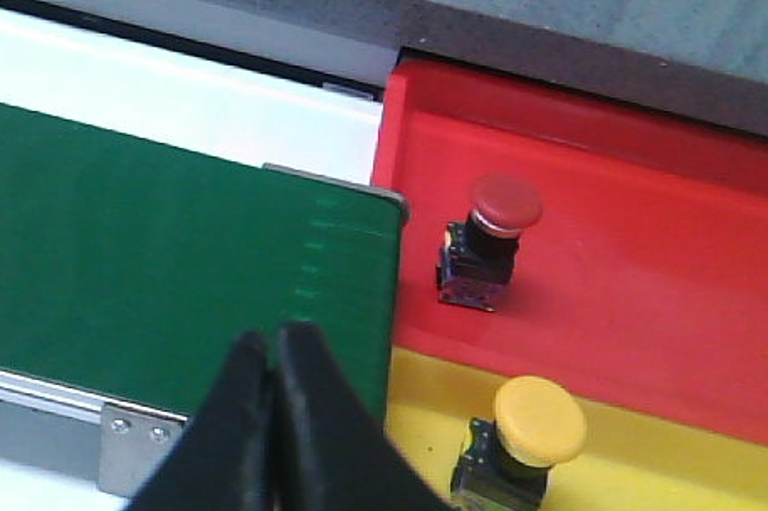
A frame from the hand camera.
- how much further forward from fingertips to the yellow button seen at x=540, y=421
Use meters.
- Along where the gripper points, the separation between its tips and the yellow button seen at x=540, y=421 is 0.18 meters.
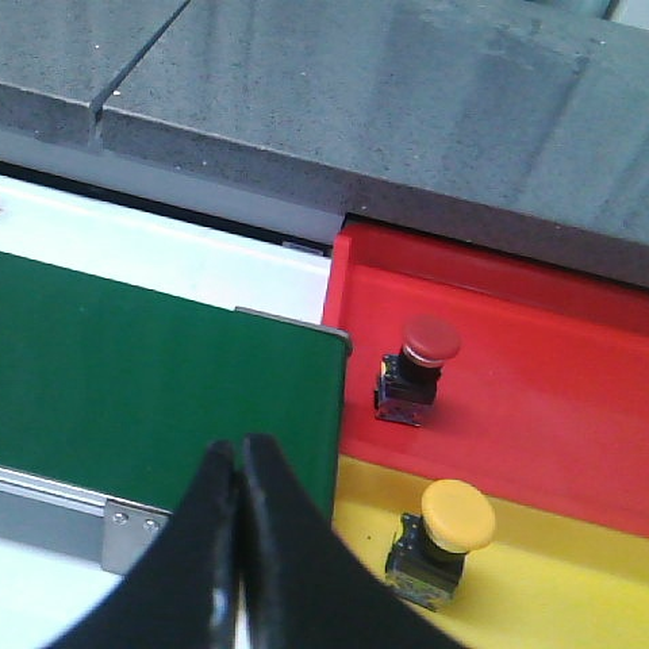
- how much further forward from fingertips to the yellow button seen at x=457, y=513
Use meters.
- Along where the gripper points, the separation between its tips and the yellow button seen at x=457, y=513 is 0.18 meters.
